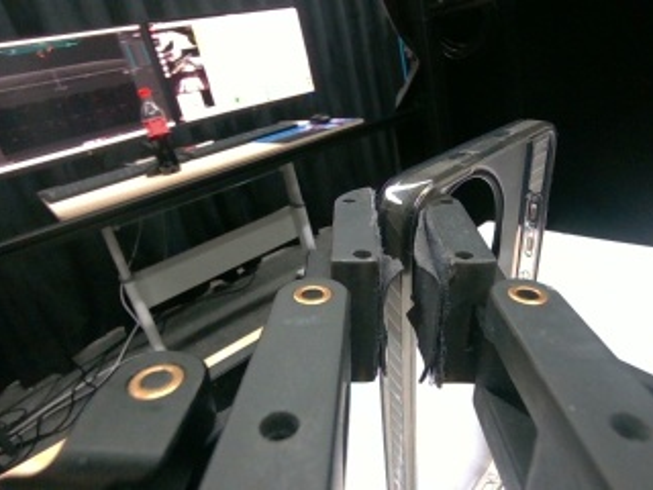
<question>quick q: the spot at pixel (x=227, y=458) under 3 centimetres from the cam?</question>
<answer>No</answer>
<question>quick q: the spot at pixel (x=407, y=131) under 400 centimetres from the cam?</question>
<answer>Yes</answer>
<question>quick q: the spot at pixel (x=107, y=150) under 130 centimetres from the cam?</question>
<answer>No</answer>
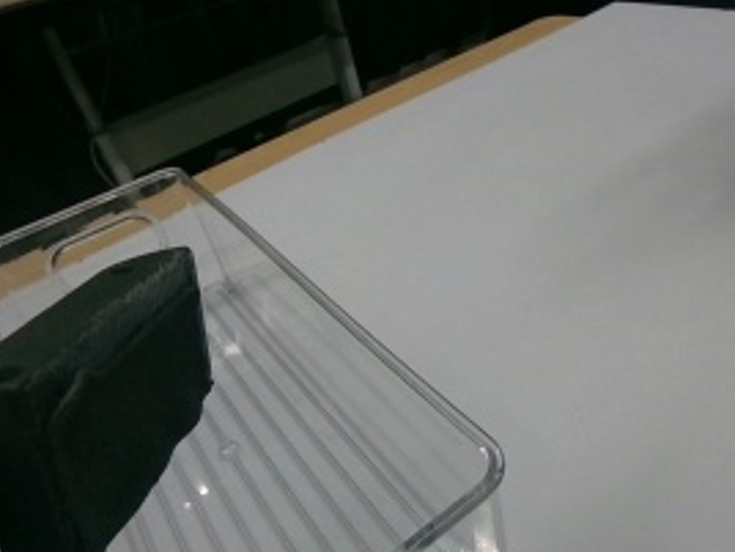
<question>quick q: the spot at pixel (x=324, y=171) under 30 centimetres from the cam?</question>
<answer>No</answer>
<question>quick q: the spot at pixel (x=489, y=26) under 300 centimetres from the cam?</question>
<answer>Yes</answer>
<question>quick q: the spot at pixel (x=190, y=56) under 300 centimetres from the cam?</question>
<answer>Yes</answer>
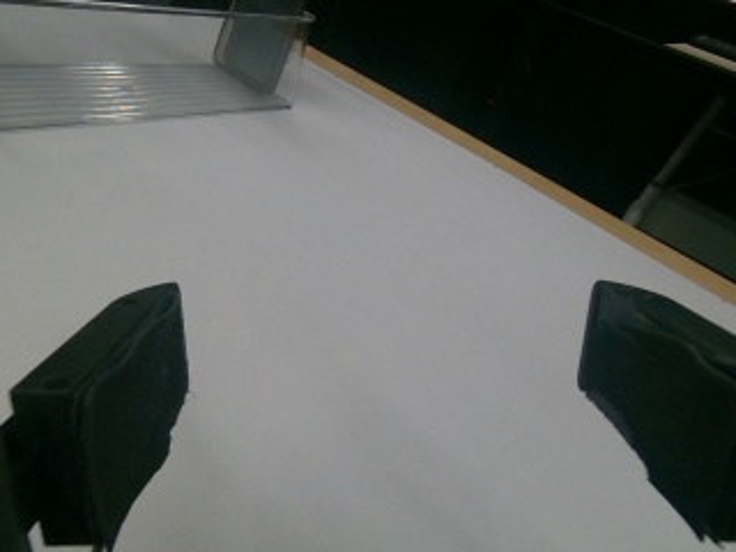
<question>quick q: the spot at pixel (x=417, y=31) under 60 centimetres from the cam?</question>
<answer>No</answer>
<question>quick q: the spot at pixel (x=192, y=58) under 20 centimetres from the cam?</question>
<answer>No</answer>
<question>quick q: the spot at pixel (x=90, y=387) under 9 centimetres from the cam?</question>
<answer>Yes</answer>
